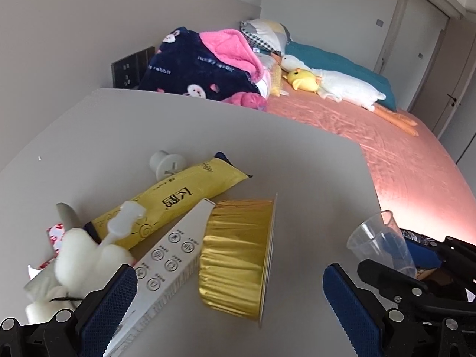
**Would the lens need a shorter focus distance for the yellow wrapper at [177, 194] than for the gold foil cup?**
no

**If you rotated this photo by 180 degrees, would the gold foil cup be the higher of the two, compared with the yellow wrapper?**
yes

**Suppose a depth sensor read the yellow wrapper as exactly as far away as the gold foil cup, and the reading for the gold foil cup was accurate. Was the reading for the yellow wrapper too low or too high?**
too low

